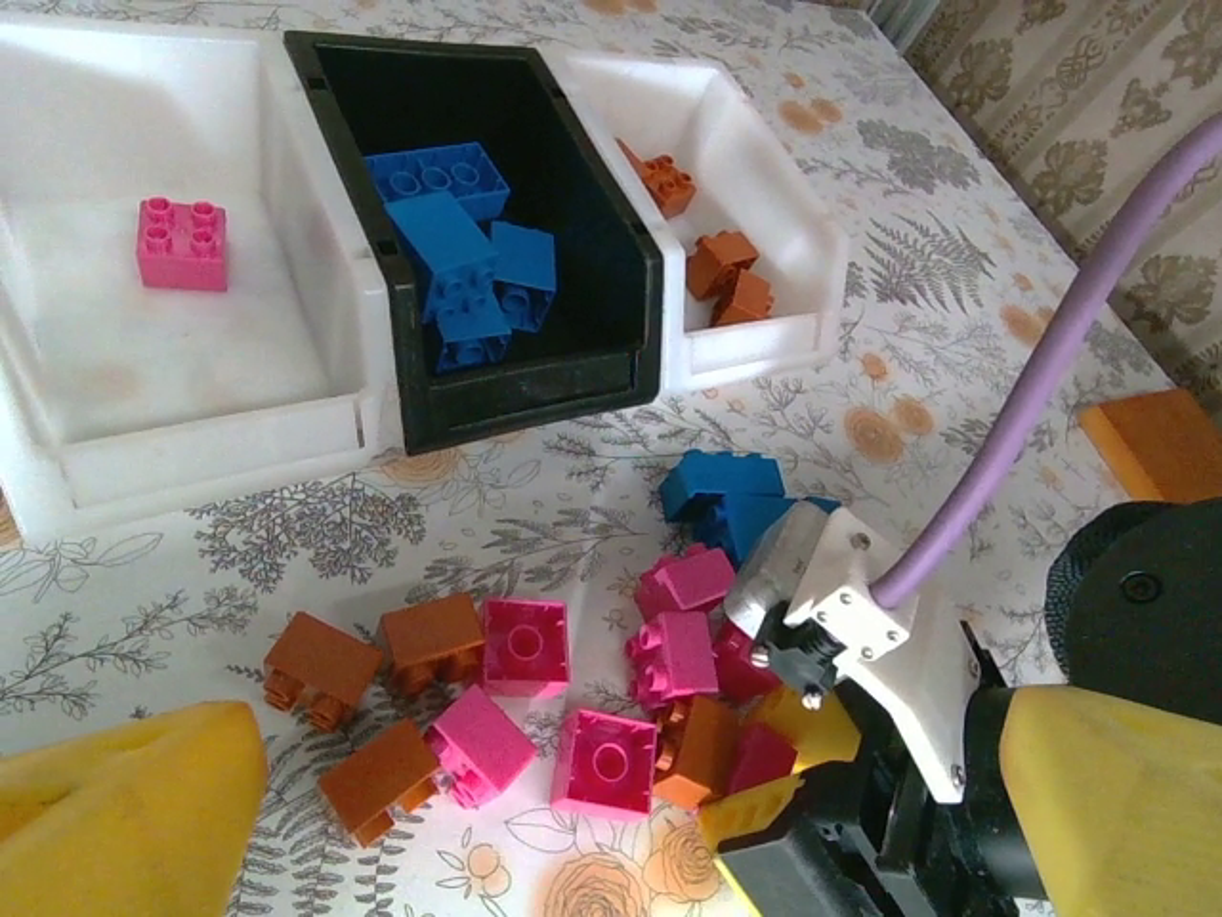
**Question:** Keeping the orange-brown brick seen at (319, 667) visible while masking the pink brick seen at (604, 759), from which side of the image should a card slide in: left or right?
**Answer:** Right.

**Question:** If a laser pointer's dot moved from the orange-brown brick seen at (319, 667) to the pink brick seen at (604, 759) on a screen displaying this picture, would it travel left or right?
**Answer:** Right.

